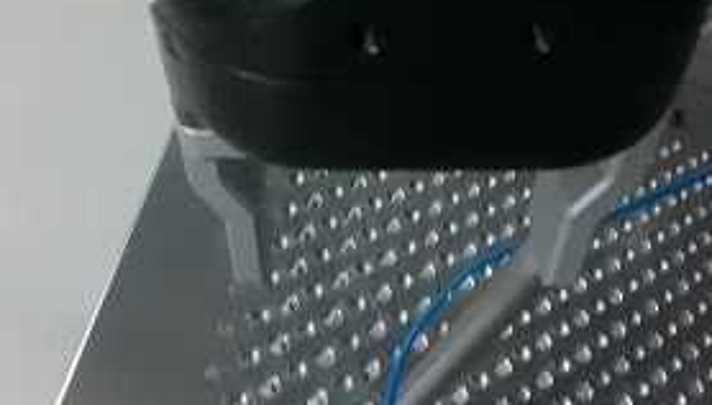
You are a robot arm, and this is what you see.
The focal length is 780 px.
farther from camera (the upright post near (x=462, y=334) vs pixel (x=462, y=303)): pixel (x=462, y=303)
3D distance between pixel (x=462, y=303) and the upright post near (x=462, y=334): 147 mm
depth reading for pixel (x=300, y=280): 343 mm
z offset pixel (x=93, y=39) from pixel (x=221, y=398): 106 mm
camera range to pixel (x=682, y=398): 370 mm
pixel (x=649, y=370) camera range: 373 mm
